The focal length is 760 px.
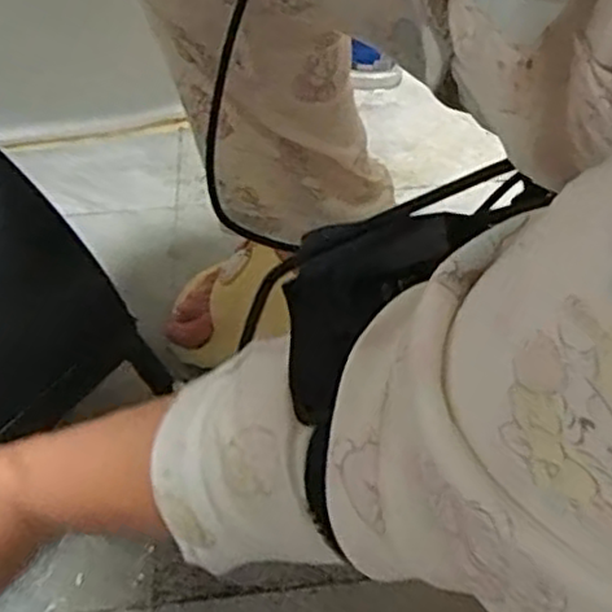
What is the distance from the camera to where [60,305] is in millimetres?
487

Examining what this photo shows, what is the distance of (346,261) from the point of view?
286 millimetres

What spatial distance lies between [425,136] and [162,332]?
1.223 ft

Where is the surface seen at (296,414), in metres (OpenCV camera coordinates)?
(-0.003, 0.038, 0.276)

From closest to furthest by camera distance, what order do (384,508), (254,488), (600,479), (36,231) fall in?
1. (600,479)
2. (384,508)
3. (254,488)
4. (36,231)

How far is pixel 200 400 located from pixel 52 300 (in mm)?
203

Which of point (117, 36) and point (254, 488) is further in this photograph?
point (117, 36)

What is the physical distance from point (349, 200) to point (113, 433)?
0.307 meters

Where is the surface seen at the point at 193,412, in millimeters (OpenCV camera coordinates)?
(-44, 42, 314)

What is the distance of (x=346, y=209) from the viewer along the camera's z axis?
0.607 metres

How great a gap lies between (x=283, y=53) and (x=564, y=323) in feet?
1.309

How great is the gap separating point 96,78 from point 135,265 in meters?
0.232

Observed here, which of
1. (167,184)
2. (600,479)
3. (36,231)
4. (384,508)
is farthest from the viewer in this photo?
(167,184)

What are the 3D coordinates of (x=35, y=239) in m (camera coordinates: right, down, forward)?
(-0.158, -0.041, 0.471)

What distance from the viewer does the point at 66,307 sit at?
491 mm

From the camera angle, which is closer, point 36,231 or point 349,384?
point 349,384

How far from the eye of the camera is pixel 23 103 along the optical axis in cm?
84.3

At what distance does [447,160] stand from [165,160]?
313 mm

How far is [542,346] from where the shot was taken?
0.465ft

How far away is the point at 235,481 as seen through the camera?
27.9 centimetres

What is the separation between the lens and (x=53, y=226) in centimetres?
47.5

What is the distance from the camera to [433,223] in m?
0.272

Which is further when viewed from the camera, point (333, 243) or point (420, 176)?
point (420, 176)
